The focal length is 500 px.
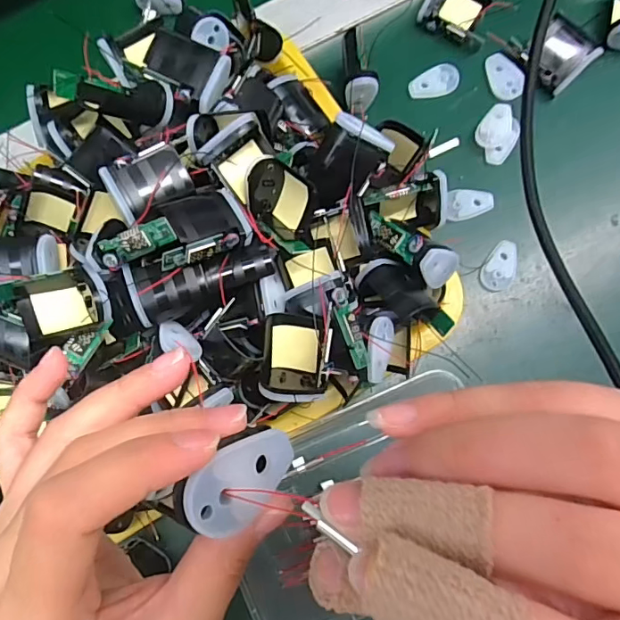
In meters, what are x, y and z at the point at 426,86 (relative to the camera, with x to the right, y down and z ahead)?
(0.081, -0.159, 0.396)

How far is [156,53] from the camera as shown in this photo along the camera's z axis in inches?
10.96

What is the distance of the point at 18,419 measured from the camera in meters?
0.152

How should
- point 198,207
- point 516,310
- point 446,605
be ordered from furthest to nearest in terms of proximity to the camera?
point 516,310 → point 198,207 → point 446,605

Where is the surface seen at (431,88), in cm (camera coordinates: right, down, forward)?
(8.4, -15.8, 39.6)

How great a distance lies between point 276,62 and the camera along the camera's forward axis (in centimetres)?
36.6

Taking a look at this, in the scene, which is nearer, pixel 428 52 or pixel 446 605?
pixel 446 605

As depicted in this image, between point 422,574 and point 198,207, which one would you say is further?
point 198,207

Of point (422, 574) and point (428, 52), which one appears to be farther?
point (428, 52)

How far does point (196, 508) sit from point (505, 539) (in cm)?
6.9

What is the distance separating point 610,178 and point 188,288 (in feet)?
1.013

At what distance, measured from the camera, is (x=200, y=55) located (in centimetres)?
27.9

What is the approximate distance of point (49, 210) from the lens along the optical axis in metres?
0.288

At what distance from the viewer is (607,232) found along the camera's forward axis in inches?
14.92

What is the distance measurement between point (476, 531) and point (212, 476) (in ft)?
0.206

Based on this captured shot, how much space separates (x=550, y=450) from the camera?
0.321 ft

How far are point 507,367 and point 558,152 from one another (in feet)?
0.529

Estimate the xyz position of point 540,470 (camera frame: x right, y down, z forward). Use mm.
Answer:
(43, 31, 98)

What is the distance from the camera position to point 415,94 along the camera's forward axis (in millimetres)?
397

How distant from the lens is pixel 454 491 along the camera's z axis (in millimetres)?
99

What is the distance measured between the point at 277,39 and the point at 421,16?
0.112 meters

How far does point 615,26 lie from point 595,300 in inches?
7.47

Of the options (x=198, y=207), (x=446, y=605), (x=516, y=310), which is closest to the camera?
(x=446, y=605)
